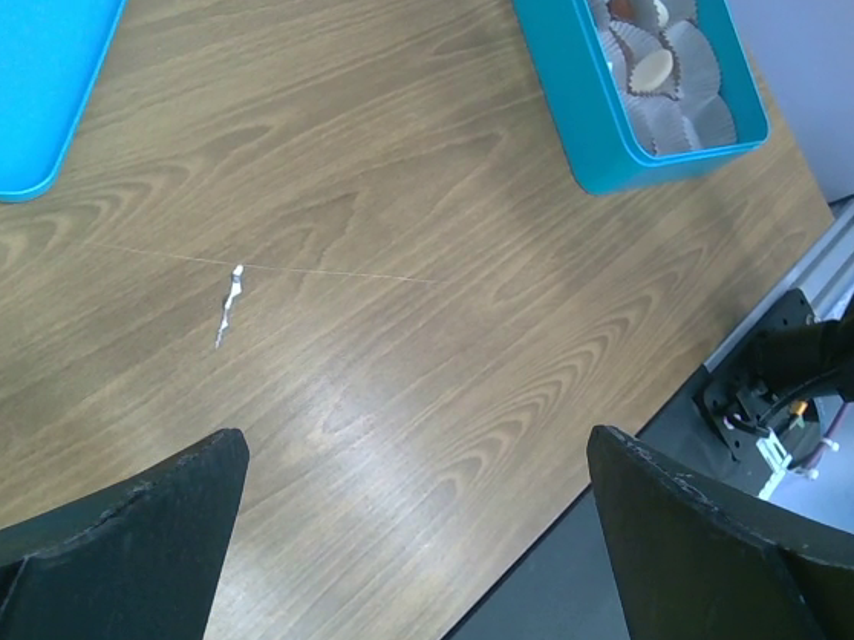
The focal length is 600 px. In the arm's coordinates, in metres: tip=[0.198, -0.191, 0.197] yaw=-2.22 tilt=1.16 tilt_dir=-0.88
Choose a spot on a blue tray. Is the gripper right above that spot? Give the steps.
Blue tray: at (13, 63)
Going straight down, the gripper lands at: (255, 474)
Error right in the image: about -0.130 m
Error up in the image: about 0.196 m
Image right, in the arm's axes = (cos(yaw), sin(yaw)) = (cos(-2.22), sin(-2.22)) = (-0.605, -0.797)
Image up, in the arm's axes = (-sin(yaw), cos(yaw)) = (0.797, -0.605)
Move = error right * image right + error up * image up = -0.130 * (-0.605, -0.797) + 0.196 * (0.797, -0.605) = (0.235, -0.015) m
Goal = tip + move = (0.198, -0.191) + (0.235, -0.015) = (0.433, -0.206) m
Distance to move = sqrt(0.235^2 + (-0.015)^2) = 0.235 m
Lined up (within 0.02 m)? 0.235 >= 0.02, so no
